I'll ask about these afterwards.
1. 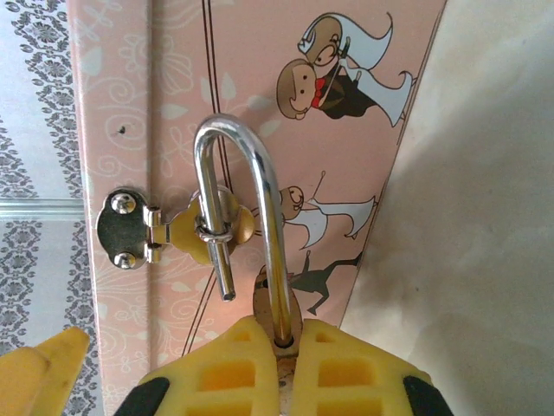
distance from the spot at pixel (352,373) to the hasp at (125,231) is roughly 66 mm
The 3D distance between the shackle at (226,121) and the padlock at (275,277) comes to 35 mm.
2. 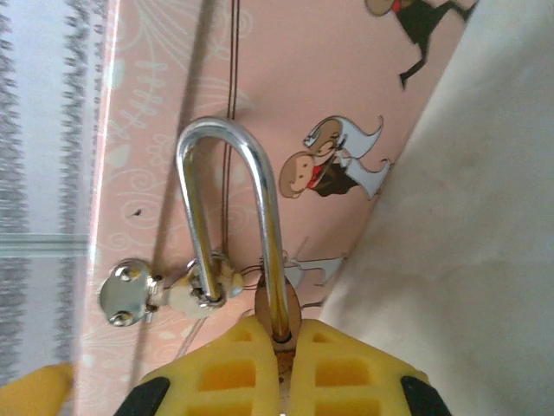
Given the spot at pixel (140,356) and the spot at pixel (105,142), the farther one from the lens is the spot at pixel (140,356).
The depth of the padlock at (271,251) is 78 mm.
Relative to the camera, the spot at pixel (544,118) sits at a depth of 74 mm.
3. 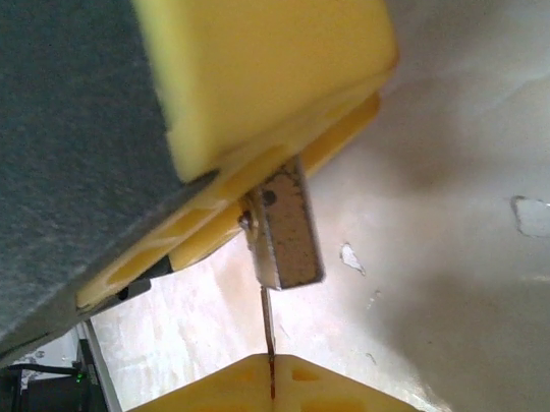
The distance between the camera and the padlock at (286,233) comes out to 66 mm.
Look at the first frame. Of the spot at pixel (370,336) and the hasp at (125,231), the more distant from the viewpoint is the spot at pixel (370,336).
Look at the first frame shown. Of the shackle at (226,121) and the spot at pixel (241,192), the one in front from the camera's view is the shackle at (226,121).
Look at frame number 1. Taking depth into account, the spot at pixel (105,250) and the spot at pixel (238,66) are 61 mm apart.
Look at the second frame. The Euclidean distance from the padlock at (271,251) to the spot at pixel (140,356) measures 66 mm.
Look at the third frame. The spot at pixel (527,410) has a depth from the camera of 74 mm.
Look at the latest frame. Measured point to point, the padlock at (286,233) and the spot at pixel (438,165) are 50 mm apart.
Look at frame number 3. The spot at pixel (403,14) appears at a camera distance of 110 mm.
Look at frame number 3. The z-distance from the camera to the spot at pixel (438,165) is 96 mm.
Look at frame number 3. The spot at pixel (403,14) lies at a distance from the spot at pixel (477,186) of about 53 mm.
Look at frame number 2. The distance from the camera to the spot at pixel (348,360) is 71 mm.
